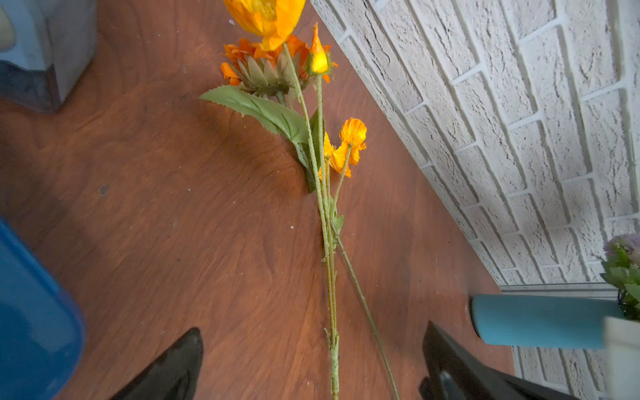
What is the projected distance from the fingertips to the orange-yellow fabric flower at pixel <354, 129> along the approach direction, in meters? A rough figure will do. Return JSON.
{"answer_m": 0.24}
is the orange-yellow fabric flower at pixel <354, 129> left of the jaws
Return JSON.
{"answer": false}
